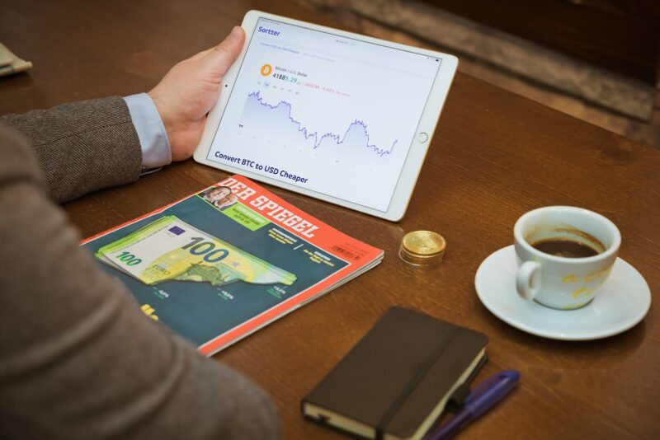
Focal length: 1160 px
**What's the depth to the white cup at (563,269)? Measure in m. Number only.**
1.039

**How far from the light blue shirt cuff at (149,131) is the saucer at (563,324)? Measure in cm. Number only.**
51.7

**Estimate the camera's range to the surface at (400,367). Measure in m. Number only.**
1.001

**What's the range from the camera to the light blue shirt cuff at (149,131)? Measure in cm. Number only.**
129.8

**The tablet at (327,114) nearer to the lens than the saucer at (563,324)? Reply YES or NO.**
NO

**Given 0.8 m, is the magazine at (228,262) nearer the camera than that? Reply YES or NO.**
NO

